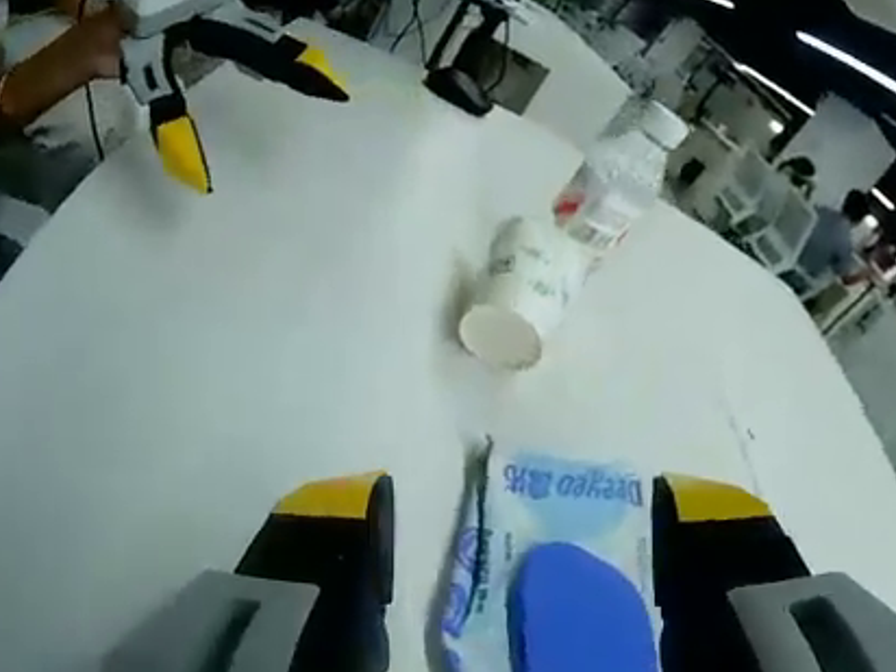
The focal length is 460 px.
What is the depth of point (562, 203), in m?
0.338
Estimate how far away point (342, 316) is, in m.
0.262
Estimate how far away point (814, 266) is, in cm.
272.7
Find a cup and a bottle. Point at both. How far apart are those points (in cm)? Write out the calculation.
Cup: at (538, 268), depth ≈ 28.6 cm
Bottle: at (618, 179), depth ≈ 31.0 cm
Gap across the image ≈ 8.4 cm
Depth gap = 31.0 − 28.6 = 2.4 cm
Straight-line distance = √(gap across the image² + depth gap²) = √(8.4² + 2.4²) = 8.7 cm
